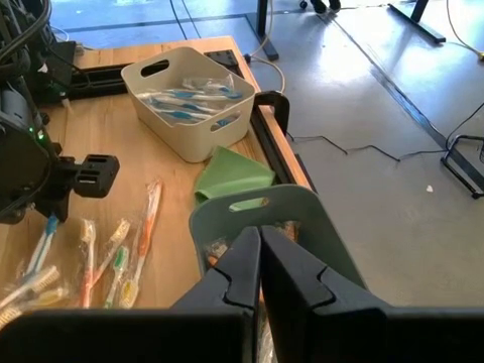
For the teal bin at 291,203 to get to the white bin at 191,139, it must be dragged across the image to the left.
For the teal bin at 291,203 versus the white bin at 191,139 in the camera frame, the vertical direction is down.
